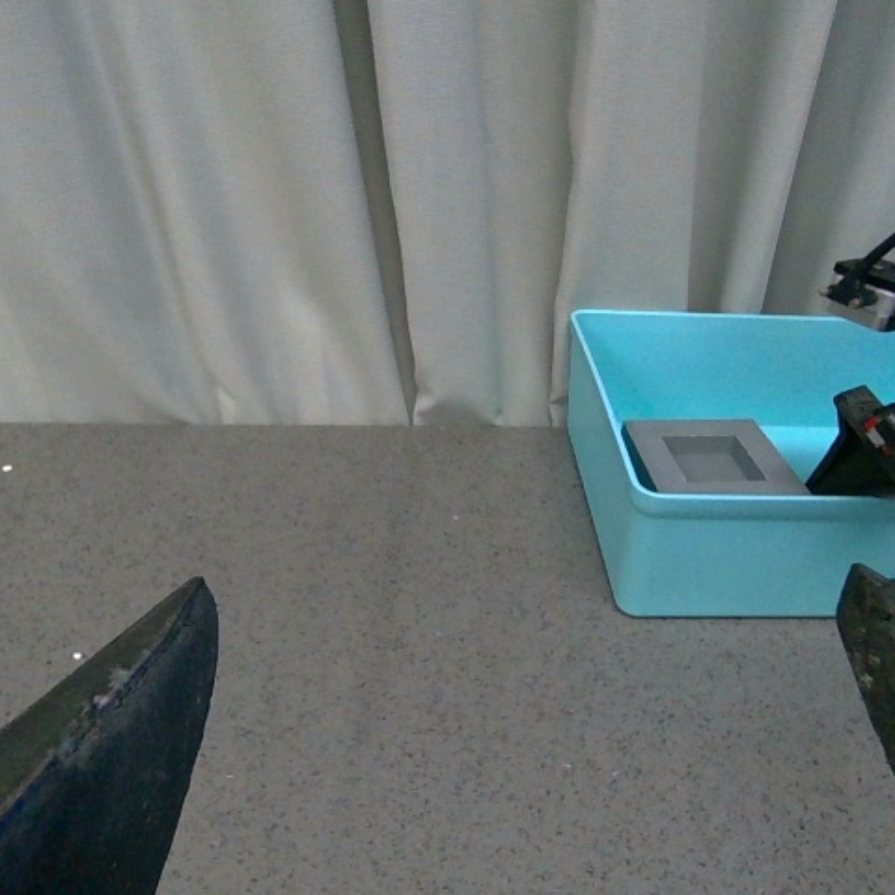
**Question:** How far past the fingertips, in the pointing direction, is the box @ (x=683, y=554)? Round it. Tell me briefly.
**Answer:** The box @ (x=683, y=554) lies ahead of the gripper tips, along the gripper axis, by 26 cm.

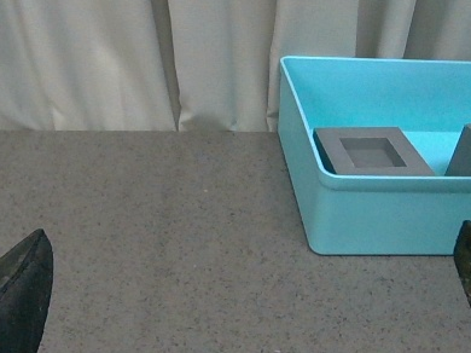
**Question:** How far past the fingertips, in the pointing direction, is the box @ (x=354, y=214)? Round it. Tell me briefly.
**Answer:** The box @ (x=354, y=214) lies ahead of the gripper tips, along the gripper axis, by 26 cm.

